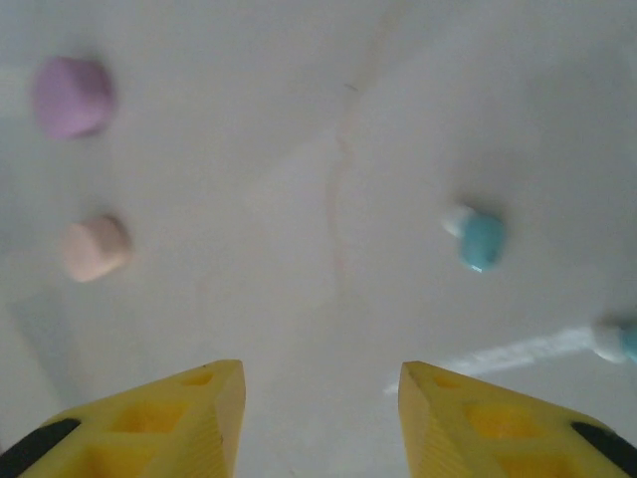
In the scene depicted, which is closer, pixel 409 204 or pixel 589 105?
pixel 589 105

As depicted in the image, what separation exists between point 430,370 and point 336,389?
0.494 ft

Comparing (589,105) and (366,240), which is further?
(366,240)

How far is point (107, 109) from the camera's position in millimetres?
245

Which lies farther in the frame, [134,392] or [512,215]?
[512,215]

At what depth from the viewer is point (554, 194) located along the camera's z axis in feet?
0.46

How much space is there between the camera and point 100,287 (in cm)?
32.6

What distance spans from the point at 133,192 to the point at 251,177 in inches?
4.13

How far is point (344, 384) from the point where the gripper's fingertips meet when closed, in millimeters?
133

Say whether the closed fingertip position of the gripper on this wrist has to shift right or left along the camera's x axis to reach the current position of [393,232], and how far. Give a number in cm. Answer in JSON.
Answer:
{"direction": "right", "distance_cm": 3.3}

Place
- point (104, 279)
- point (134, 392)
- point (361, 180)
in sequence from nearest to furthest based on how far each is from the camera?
point (134, 392)
point (361, 180)
point (104, 279)

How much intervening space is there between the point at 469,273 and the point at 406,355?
0.179 ft

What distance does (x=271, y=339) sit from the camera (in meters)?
0.24

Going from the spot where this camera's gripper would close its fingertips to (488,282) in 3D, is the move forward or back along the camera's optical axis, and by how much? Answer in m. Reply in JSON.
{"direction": "forward", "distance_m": 0.066}

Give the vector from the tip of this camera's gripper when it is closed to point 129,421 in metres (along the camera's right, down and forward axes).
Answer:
(-0.035, -0.001, -0.025)

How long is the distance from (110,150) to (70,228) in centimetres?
6.4

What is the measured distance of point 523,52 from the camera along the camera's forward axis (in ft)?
0.43

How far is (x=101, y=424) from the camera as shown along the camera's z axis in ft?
0.20

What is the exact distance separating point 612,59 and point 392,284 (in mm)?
115

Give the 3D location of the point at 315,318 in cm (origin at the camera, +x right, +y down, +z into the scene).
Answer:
(0.0, 4.4, 21.4)

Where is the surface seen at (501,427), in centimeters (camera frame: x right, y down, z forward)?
(3.4, 3.5, 7.1)

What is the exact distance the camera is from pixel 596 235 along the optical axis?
0.446 ft

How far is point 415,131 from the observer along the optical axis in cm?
15.7

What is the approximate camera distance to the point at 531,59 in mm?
131

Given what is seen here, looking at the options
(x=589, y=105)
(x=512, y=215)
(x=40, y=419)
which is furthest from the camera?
(x=40, y=419)

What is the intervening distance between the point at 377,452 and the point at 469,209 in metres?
0.15

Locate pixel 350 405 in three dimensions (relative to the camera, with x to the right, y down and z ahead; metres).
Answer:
(0.020, 0.095, 0.220)
